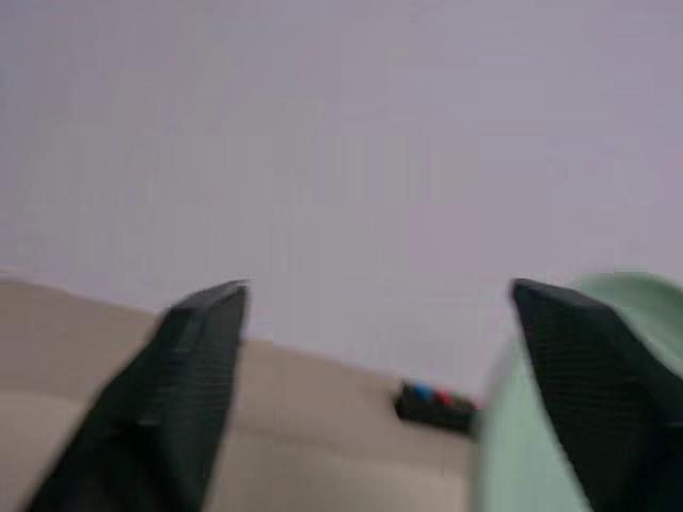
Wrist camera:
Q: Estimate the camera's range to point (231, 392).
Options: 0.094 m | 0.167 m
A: 0.094 m
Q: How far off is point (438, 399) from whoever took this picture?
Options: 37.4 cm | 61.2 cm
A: 61.2 cm
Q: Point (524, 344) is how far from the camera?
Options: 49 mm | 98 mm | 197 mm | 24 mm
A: 98 mm
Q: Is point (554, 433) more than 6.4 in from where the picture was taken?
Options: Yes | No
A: No
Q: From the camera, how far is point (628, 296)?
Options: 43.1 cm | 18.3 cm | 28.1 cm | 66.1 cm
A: 18.3 cm
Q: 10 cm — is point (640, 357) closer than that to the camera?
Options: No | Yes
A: Yes
